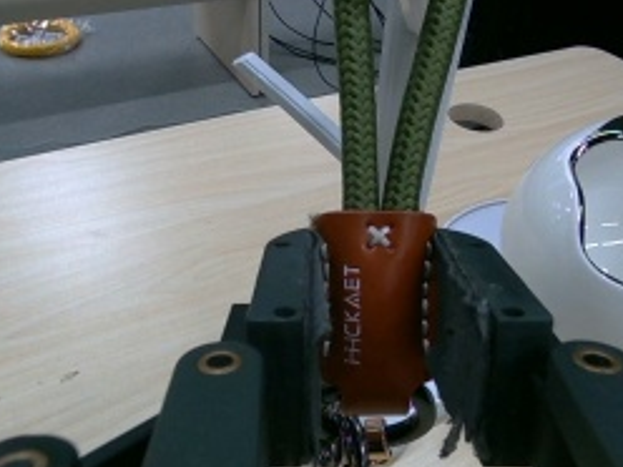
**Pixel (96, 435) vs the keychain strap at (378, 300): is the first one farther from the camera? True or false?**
True.

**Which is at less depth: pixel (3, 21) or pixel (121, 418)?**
pixel (121, 418)

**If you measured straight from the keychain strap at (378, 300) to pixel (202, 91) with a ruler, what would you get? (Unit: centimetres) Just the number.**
165.0

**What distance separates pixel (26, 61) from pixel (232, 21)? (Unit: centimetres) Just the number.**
65.9

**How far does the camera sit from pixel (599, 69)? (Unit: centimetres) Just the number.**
57.7

